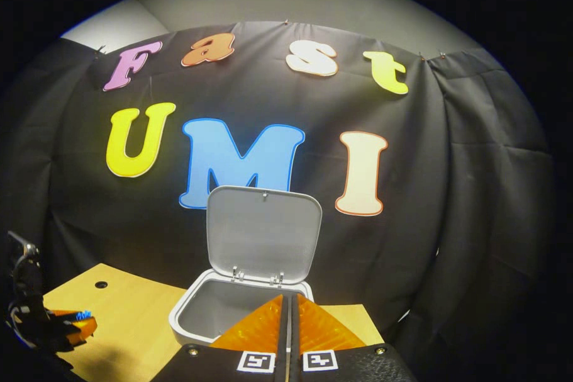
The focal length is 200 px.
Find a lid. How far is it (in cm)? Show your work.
Position in the image: (262, 221)
Edge pixels: (207, 227), (316, 242)
Span in pixels = √((316 − 207)² + (242 − 227)²) = 110 px
Physical span ≈ 18.9 cm
Distance from the camera = focal length × physical span ÷ span in pixels = 200 × 18.9 ÷ 110 = 34.4 cm
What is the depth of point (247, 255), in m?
0.345
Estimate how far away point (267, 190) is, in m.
0.296
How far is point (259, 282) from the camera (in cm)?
35.6
